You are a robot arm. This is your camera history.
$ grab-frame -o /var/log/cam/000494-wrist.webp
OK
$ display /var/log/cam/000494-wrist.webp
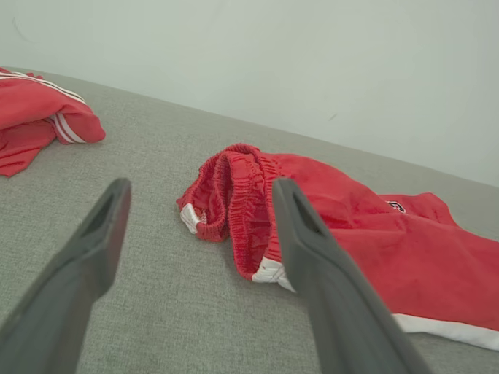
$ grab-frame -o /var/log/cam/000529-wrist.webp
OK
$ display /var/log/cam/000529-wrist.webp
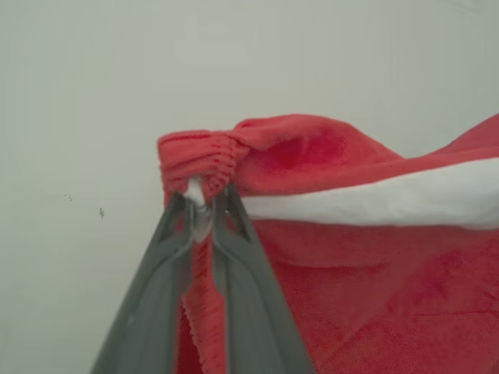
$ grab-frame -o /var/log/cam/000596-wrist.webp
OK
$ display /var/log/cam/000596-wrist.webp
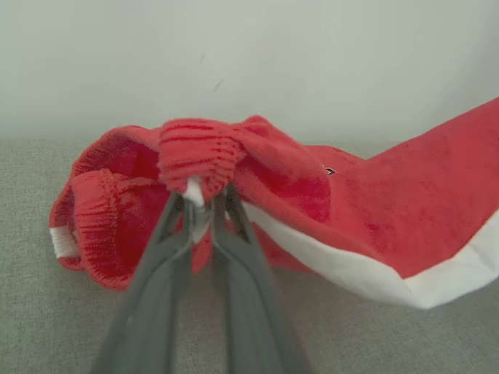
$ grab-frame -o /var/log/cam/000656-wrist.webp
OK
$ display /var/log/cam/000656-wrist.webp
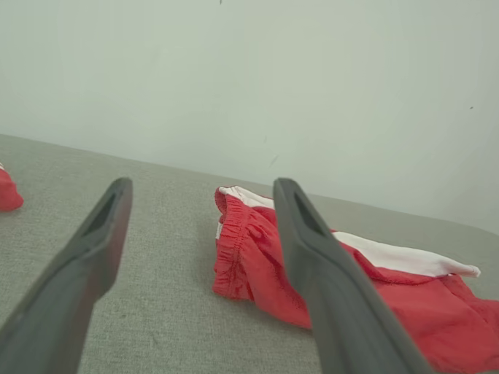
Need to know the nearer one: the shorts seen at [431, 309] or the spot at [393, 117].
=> the shorts seen at [431, 309]
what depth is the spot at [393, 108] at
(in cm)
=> 71.0 cm
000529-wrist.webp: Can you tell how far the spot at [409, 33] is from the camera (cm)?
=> 40.5 cm
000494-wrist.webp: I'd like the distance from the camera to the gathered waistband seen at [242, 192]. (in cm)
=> 25.0 cm
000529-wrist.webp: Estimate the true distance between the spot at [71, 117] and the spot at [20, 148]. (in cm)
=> 4.7 cm
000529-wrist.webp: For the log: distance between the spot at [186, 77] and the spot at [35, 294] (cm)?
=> 23.1 cm
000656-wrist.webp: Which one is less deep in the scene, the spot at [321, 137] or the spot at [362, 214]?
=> the spot at [362, 214]
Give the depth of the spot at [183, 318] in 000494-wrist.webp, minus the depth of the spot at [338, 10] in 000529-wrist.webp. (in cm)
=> -13.9 cm
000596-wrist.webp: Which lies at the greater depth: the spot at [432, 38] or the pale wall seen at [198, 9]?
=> the spot at [432, 38]
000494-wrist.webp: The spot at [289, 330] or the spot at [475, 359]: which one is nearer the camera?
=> the spot at [289, 330]
